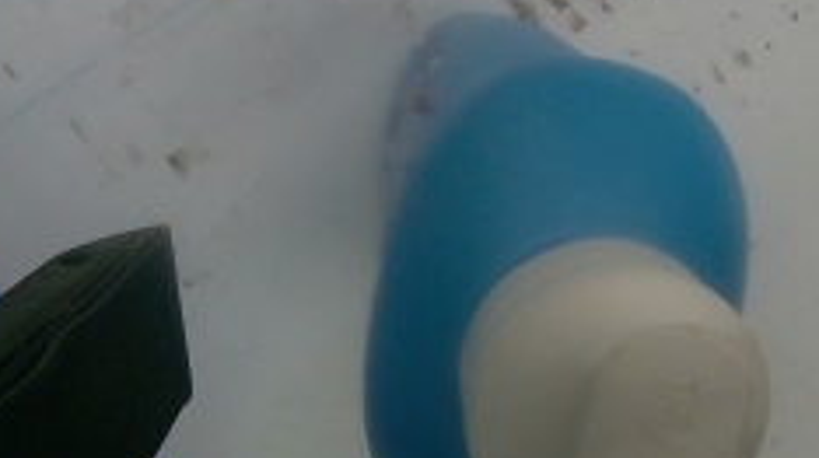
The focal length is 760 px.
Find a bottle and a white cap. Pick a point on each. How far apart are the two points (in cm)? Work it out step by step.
Bottle: at (565, 386), depth ≈ 7.1 cm
White cap: at (614, 365), depth ≈ 6.8 cm
Gap in the image plane ≈ 0.5 cm
Depth gap = 7.1 - 6.8 = 0.3 cm
Total distance = √(gap in the image plane² + depth gap²) = √(0.5² + 0.3²) = 0.6 cm
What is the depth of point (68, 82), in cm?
24.2
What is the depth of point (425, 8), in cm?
24.8
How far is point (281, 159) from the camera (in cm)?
25.5
